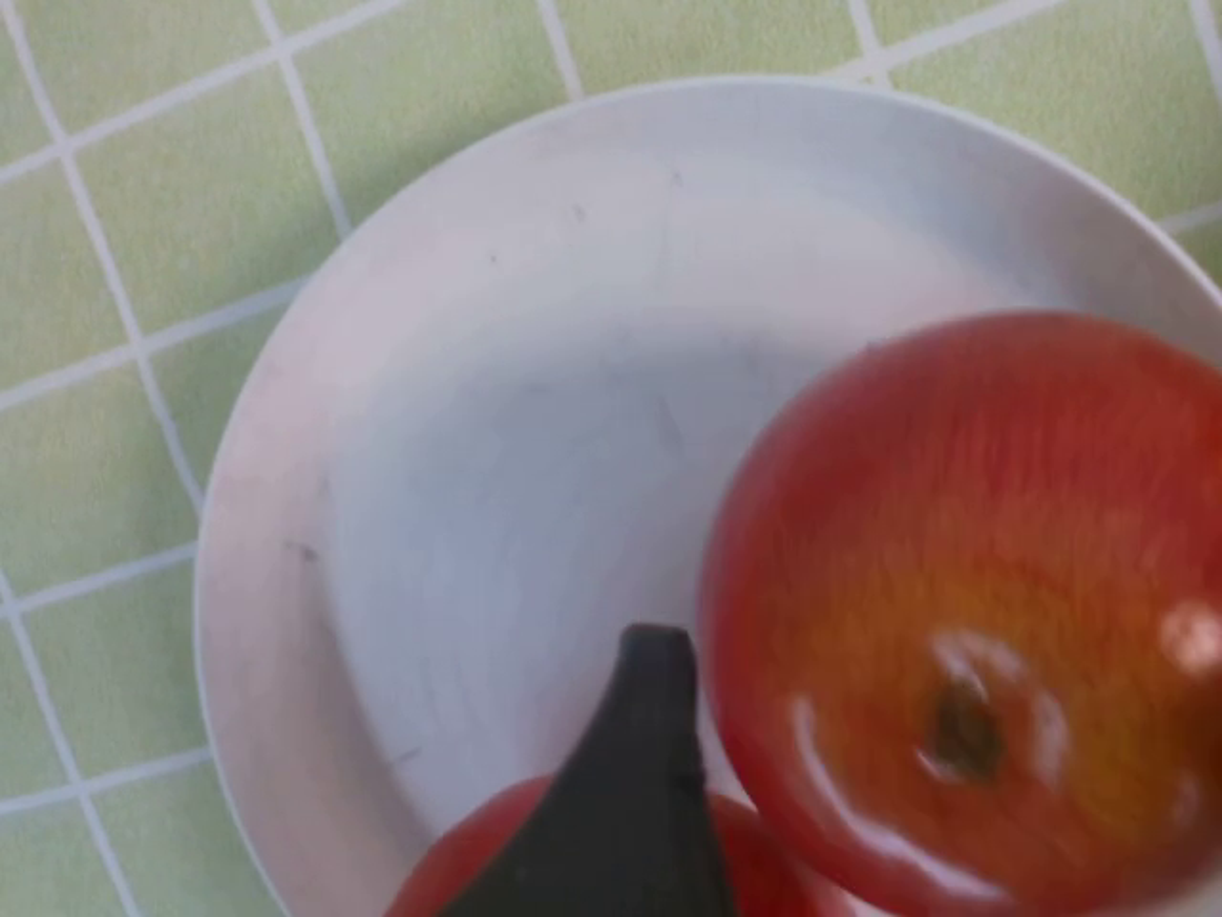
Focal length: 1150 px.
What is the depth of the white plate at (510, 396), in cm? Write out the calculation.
True size ≈ 16.1 cm
Opposite edges: (201, 676), (1020, 142)
Size in pixels = √((1020 - 201)² + (676 - 142)²) = 978 px
Distance = focal length × true size / size in pixels = 1150 × 16.1 / 978 = 18.9 cm
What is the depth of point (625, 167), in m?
0.192
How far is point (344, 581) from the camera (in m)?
0.218
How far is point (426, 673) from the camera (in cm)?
21.9
